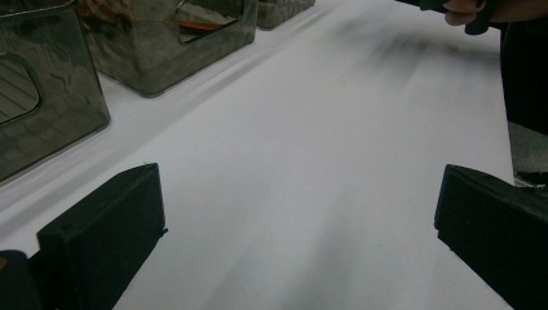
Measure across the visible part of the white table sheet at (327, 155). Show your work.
True size: about 33.3 cm
Opposite edges: (57, 155), (509, 155)
Apparent size = 509 - 57 = 452 px
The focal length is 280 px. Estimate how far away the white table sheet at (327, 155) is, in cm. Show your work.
Distance from the camera = focal length * true size / apparent size = 280 * 33.3 / 452 = 20.6 cm
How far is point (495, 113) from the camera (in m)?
0.277
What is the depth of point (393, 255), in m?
0.152
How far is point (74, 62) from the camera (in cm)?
15.2
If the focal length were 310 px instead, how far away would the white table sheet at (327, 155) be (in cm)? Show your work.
Distance from the camera = focal length * true size / apparent size = 310 * 33.3 / 452 = 22.8 cm
